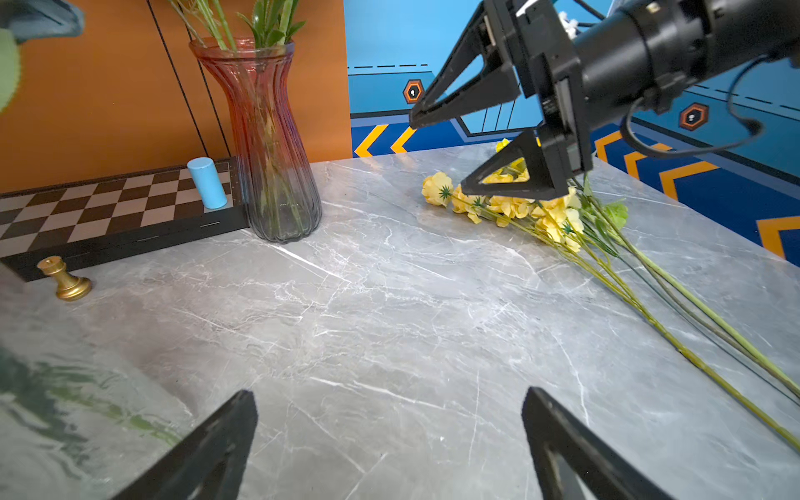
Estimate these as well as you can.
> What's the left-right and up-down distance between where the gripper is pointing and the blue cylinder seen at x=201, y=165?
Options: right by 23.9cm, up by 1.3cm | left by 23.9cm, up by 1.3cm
left by 23.9cm, up by 1.3cm
